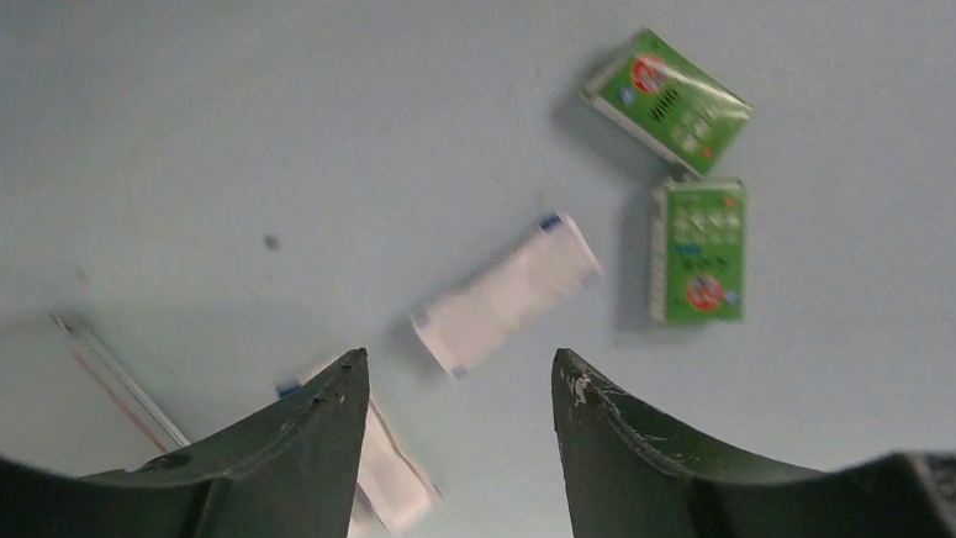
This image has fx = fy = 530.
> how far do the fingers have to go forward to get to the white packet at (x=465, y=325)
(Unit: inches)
2.5 in ahead.
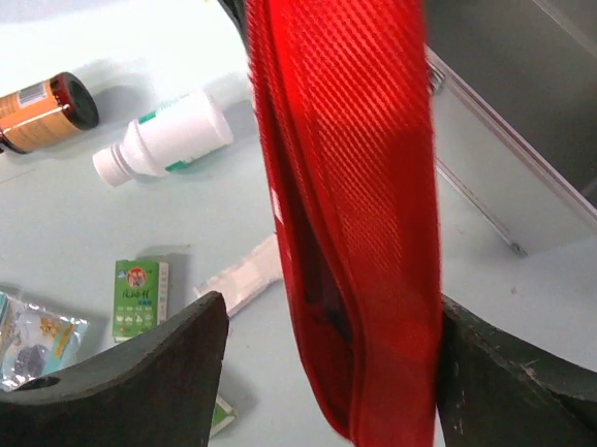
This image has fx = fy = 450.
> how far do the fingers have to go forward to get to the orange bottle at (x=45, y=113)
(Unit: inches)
8.1 in ahead.
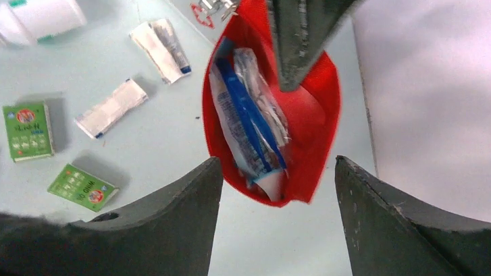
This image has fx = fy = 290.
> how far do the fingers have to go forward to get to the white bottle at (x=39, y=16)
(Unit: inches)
8.0 in ahead.
